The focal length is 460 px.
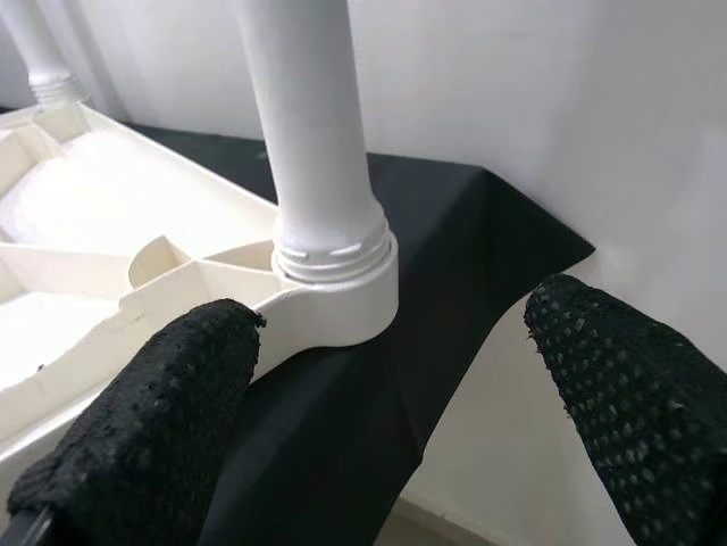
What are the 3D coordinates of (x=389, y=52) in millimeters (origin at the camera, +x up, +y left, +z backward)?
(176, -17, -377)

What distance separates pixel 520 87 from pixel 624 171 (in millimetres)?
92

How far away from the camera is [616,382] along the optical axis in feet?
0.236

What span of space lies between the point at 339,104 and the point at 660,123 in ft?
0.739

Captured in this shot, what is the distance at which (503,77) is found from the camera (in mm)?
334

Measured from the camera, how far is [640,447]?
2.66 inches

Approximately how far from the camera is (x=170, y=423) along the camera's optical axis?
0.063 m

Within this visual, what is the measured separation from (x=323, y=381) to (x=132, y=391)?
153 mm

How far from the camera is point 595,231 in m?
0.351

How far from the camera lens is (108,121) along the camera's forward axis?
46.1cm

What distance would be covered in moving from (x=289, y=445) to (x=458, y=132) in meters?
0.279

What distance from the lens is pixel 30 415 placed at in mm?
176

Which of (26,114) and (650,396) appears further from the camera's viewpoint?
(26,114)

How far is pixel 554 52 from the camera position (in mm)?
307

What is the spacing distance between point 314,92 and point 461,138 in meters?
0.225

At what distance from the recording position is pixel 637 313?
80 mm

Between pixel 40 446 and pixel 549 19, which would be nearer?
pixel 40 446

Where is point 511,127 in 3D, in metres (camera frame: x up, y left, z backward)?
(0.107, -0.107, -0.349)

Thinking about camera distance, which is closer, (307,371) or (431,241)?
(307,371)

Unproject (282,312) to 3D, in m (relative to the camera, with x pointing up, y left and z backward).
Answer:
(-0.017, 0.036, -0.198)

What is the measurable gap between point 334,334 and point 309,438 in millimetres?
46

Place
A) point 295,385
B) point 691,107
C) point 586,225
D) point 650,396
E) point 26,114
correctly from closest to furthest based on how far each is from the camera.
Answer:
point 650,396, point 295,385, point 691,107, point 586,225, point 26,114

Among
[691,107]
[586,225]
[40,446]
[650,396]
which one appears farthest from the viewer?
[586,225]
